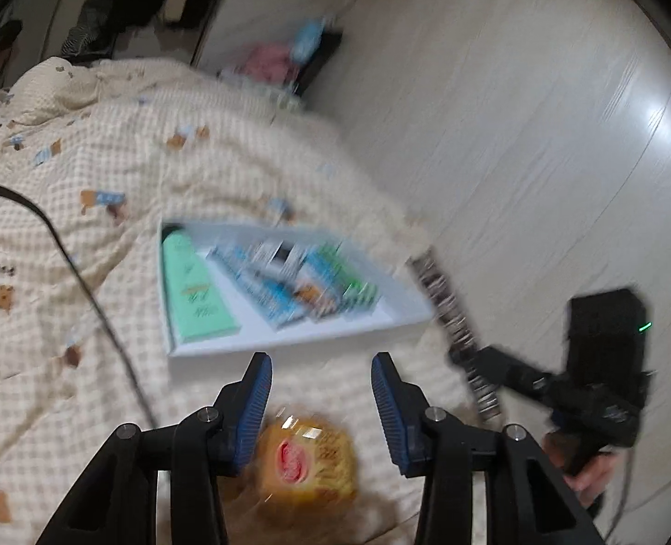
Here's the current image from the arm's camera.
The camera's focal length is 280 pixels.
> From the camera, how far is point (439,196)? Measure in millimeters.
786 millimetres
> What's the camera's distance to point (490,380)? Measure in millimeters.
121 millimetres
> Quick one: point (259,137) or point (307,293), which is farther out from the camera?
point (259,137)
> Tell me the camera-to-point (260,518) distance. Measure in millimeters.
108 millimetres
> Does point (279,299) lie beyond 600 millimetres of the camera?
no
